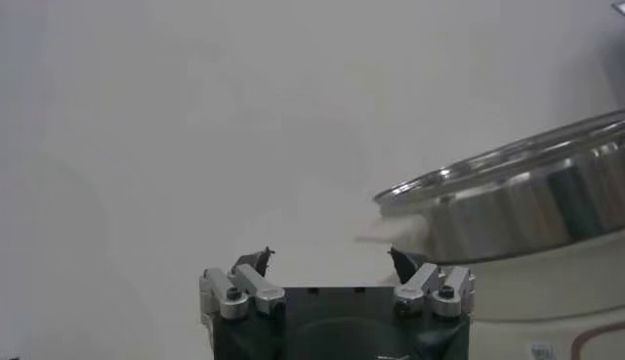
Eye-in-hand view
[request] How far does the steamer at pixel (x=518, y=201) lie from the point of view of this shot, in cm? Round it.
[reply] 25 centimeters
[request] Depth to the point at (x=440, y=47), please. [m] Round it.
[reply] 0.77 meters
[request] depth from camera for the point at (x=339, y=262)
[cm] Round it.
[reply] 66 centimeters
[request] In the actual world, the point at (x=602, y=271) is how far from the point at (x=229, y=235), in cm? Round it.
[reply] 53 centimeters
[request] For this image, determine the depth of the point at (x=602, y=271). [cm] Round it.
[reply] 24 centimeters
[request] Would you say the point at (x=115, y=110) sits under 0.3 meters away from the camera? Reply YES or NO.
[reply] NO
